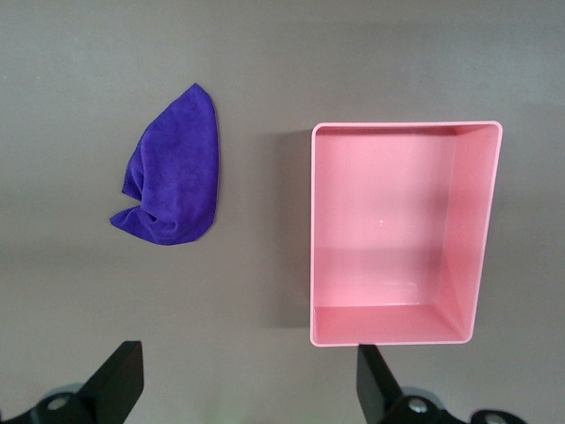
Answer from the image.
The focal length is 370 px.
Pixel (x=370, y=55) lies at roughly 52.7 cm from the camera.
With pixel (x=385, y=38) set to zero depth, pixel (x=46, y=389) sits at 14.2 cm.
From the lens, pixel (x=40, y=38) is about 51.3 cm away.
